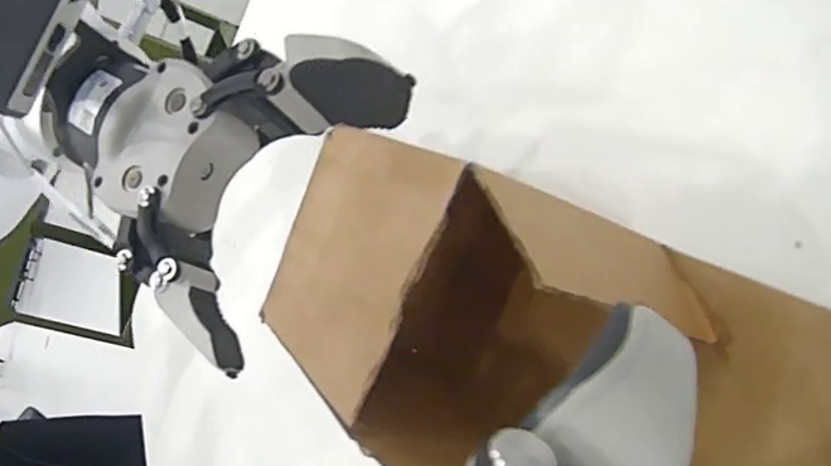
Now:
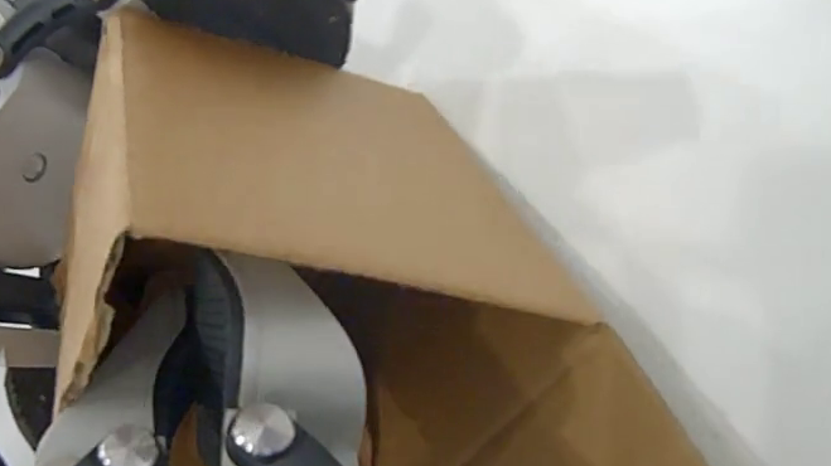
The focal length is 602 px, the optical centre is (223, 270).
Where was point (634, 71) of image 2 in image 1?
[649, 207]
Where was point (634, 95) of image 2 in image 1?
[647, 220]
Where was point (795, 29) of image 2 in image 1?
[729, 205]
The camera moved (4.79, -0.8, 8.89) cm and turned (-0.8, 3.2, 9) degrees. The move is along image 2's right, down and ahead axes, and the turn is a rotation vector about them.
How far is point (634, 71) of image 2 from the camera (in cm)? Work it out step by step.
In image 1: (649, 207)
Lens distortion: too large to triangulate
Depth by eye ≈ 9.9 cm
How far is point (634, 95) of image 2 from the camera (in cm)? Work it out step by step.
In image 1: (647, 220)
Lens distortion: too large to triangulate
Depth by eye ≈ 9.8 cm
